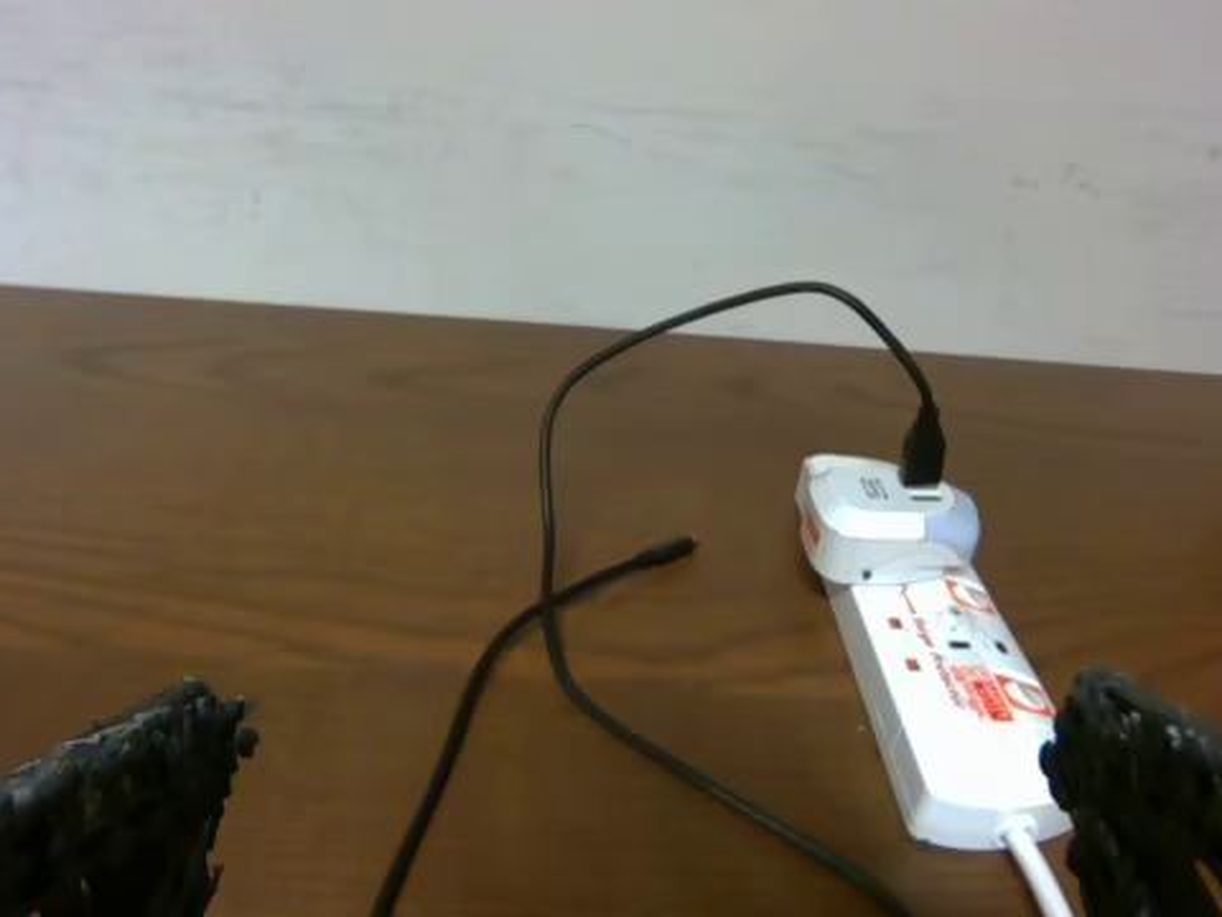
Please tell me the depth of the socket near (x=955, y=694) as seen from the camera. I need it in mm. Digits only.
294
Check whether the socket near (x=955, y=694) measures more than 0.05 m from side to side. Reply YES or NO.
YES
